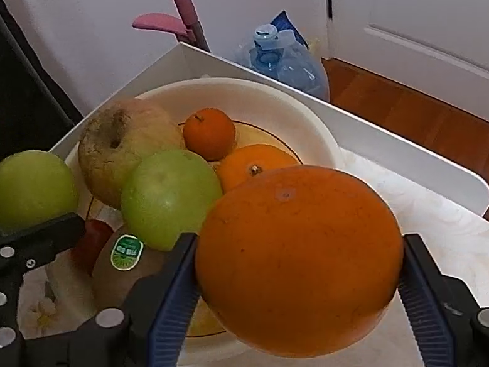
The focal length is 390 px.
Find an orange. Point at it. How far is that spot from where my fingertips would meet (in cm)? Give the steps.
Where the fingertips would meet: at (300, 250), depth: about 12.9 cm
Orange: at (297, 252), depth: about 8.7 cm
Ahead = object depth - fingertip depth = 8.7 - 12.9 = -4.2 cm
Right of the fingertips: about -0.1 cm
Down from the fingertips: about -1.1 cm
Distance = sqrt(ahead^2 + right^2 + down^2) = sqrt((-4.2)^2 + (-0.1)^2 + (-1.1)^2) = 4.3 cm
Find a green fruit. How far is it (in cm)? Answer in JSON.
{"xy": [169, 193], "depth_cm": 16.2}
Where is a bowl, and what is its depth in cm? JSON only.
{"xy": [266, 116], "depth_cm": 26.1}
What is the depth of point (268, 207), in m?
0.095
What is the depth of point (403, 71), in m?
1.304
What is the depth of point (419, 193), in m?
0.234
